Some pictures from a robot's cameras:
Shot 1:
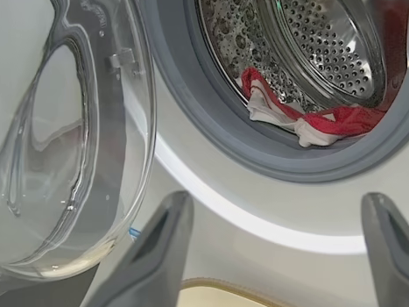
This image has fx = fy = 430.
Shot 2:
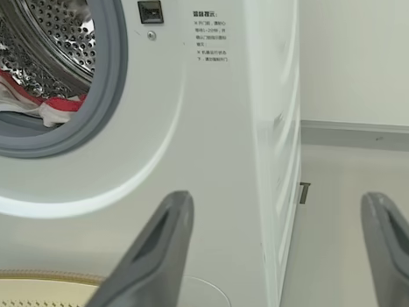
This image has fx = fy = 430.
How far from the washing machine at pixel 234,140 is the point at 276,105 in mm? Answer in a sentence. It comes to 124 mm.
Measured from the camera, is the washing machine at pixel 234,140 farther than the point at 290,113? no
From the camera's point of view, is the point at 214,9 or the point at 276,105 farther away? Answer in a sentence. The point at 276,105, it's more distant.
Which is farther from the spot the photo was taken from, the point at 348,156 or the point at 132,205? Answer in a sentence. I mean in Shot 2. It's the point at 348,156.
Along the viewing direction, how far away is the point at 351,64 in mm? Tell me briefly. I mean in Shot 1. Close to 734 mm.
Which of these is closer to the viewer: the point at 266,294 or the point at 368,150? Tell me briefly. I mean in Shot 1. The point at 368,150.
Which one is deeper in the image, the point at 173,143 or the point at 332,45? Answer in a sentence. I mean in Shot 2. The point at 332,45 is further away.
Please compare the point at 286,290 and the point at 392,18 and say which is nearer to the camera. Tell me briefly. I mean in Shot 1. Closer: the point at 286,290
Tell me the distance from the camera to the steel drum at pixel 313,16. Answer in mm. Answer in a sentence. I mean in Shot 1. It's 748 mm away.
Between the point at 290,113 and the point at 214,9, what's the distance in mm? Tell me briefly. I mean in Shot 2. About 380 mm, straight-line.
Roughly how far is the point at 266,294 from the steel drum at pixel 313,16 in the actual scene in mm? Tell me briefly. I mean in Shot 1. 483 mm or so.
